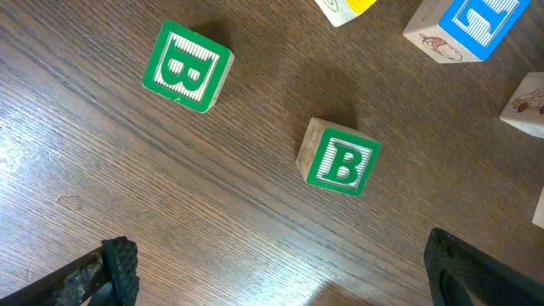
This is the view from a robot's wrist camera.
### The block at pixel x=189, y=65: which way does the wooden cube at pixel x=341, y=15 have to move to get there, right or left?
left

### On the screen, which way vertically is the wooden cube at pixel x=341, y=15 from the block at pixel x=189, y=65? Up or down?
up

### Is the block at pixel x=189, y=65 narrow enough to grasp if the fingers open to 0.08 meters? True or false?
True.

